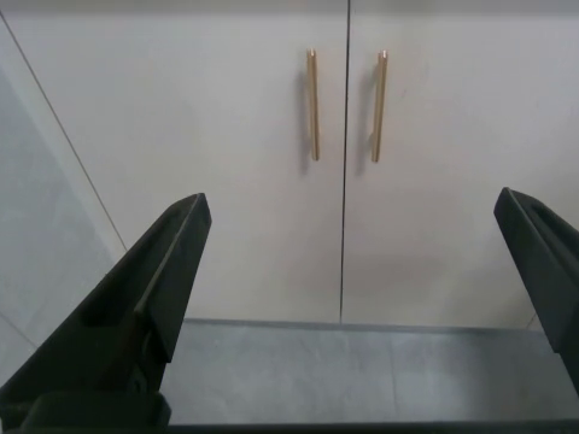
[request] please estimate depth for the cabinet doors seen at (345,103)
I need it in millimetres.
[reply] 513 millimetres
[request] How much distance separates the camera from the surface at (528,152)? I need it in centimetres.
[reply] 52.9 centimetres
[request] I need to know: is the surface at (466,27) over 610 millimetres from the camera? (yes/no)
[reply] No
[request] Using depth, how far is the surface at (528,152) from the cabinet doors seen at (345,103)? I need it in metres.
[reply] 0.273 metres
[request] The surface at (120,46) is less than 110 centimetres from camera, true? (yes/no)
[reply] Yes
